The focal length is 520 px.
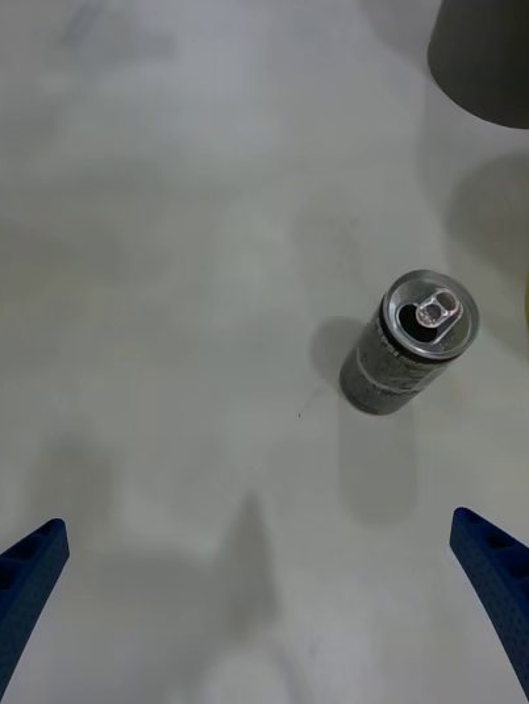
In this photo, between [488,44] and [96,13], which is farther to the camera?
[96,13]

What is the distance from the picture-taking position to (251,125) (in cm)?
45.2

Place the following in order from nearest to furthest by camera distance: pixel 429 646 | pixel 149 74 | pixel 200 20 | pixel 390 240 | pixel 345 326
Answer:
1. pixel 429 646
2. pixel 345 326
3. pixel 390 240
4. pixel 149 74
5. pixel 200 20

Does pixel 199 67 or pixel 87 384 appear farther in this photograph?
pixel 199 67

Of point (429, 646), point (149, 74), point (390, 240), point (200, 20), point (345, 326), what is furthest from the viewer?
point (200, 20)

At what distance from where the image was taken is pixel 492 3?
419mm

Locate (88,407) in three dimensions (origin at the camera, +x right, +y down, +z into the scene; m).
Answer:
(-0.115, 0.036, 0.335)

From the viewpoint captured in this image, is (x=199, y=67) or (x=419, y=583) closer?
(x=419, y=583)

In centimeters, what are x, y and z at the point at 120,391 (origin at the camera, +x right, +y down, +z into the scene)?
(-9.6, 2.7, 34.1)

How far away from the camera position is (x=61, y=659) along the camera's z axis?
0.901 feet

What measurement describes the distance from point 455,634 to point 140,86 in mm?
484

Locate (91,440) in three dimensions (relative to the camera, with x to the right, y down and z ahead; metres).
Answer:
(-0.111, 0.057, 0.326)

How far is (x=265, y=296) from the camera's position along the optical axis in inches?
15.12

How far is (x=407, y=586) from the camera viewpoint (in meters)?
0.313

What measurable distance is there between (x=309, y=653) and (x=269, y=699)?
0.034 m

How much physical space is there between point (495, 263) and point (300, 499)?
0.826ft

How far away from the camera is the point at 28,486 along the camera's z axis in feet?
1.020

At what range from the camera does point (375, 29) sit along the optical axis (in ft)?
1.722

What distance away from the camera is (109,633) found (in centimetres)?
28.2

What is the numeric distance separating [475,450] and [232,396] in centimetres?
17.3

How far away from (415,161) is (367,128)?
0.170 feet

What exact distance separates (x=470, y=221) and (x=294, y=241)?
153 mm

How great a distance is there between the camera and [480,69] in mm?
459
